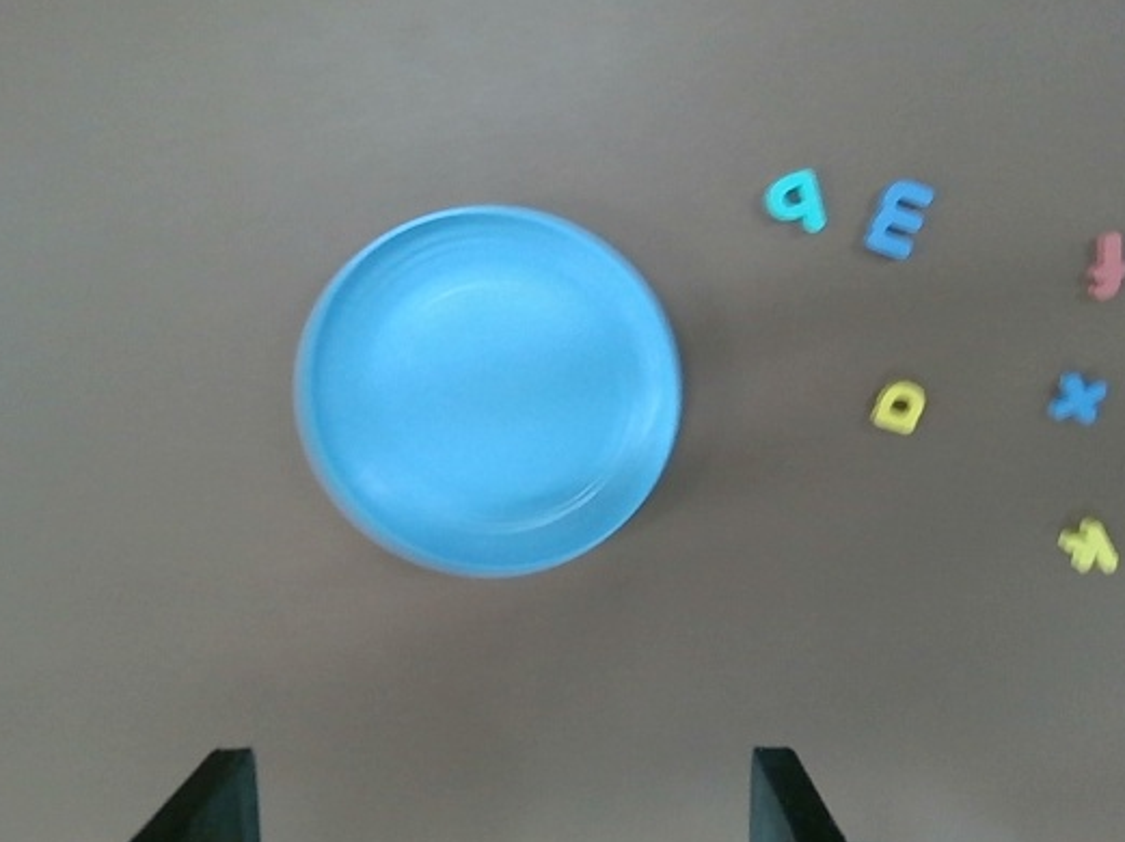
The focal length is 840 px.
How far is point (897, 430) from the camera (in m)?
0.467
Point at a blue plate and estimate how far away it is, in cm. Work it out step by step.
Location: (486, 387)
Edges: (294, 391), (681, 391)
Apparent size = 681 - 294 = 387 px
Actual size: about 19.8 cm
Distance = focal length * actual size / apparent size = 840 * 19.8 / 387 = 43.0 cm
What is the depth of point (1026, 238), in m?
0.437
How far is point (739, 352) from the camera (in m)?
0.453
